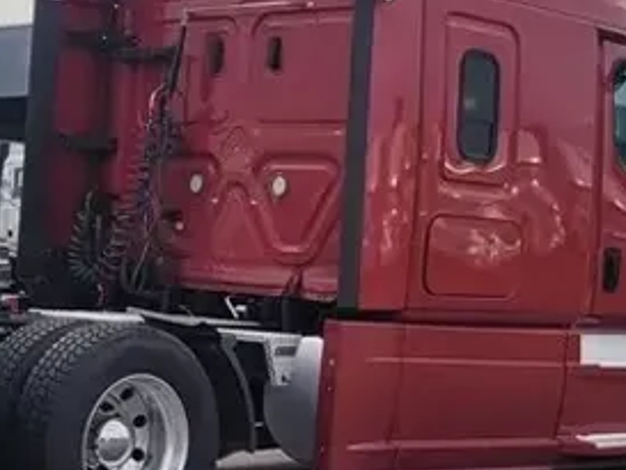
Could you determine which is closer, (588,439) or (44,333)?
(44,333)

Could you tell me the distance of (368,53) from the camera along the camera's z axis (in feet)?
25.7

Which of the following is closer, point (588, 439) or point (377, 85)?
point (377, 85)

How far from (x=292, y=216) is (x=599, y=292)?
1959 millimetres

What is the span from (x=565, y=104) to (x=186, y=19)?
6.99 feet

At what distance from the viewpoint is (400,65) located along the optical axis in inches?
315

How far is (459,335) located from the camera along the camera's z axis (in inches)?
334

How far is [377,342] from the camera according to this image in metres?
8.01

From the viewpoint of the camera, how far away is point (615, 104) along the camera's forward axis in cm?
952

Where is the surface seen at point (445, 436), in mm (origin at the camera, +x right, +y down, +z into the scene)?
(667, 1018, 8447)

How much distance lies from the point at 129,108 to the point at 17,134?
4348 centimetres

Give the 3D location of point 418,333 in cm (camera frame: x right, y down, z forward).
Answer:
(52, 49, 825)

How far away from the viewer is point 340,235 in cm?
802

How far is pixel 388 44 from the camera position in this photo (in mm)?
7939

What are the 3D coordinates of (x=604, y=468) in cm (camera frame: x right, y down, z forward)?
(191, 154, 1115)

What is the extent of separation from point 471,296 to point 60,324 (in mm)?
2378

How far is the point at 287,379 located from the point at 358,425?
409 mm

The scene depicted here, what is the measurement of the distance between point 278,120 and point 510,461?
2190 millimetres

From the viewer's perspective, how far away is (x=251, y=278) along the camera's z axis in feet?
28.1

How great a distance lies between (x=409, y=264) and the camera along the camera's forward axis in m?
8.15
